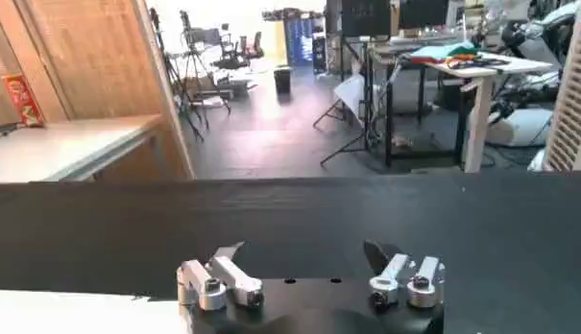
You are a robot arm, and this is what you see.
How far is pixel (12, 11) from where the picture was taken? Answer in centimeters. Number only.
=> 133.6
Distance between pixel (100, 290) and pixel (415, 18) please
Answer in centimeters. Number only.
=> 441.5
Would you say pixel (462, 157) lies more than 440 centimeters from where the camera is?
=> no
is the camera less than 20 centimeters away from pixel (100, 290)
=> no
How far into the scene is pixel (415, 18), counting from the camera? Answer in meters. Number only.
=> 3.895
